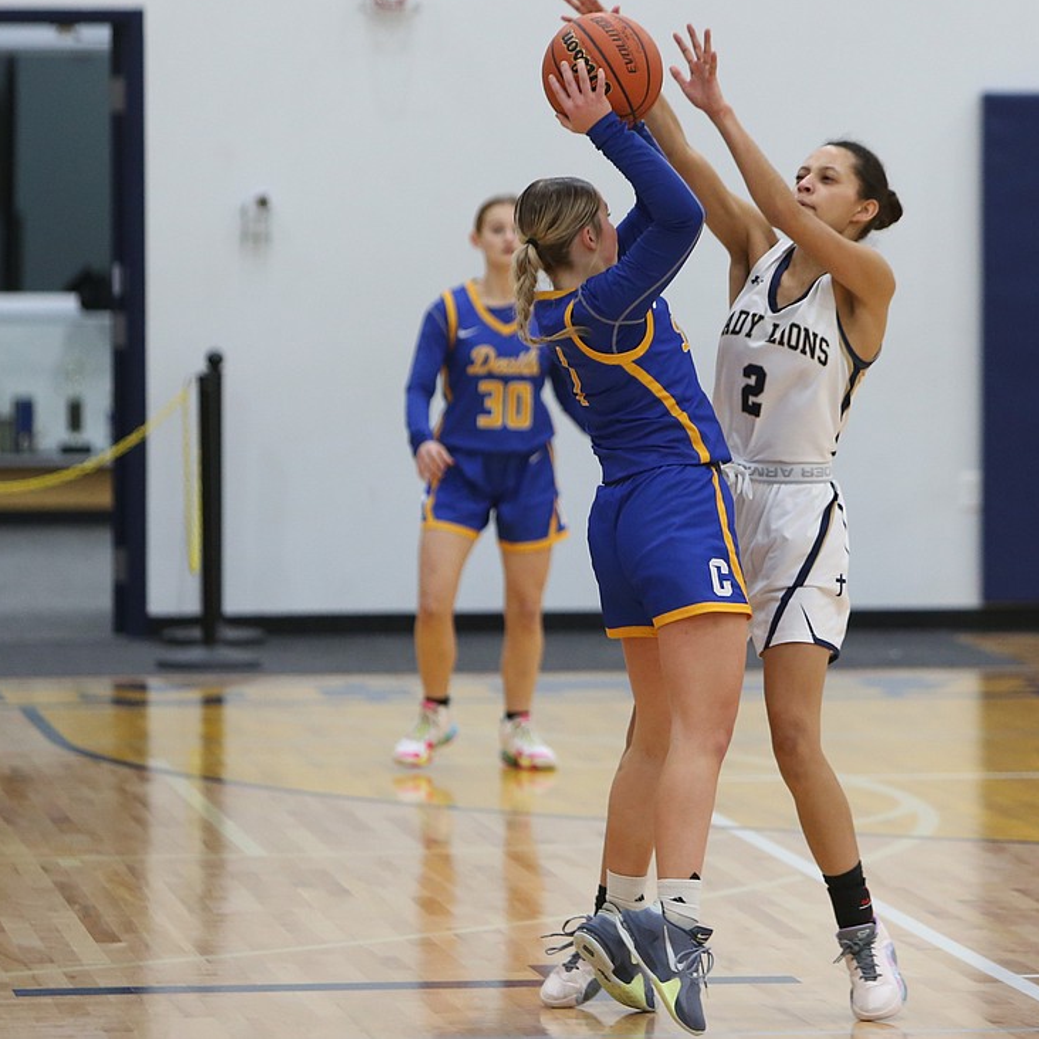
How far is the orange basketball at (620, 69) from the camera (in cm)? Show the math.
Endpoints: (541, 69), (663, 68)
Physical size ≈ 22.2 cm
Size in pixels = √((663 − 541)² + (69 − 68)²) = 122 px
Focal length ≈ 4490 px
Distance from the camera = focal length × physical size ÷ size in pixels = 4490 × 22.2 ÷ 122 = 817.0 cm
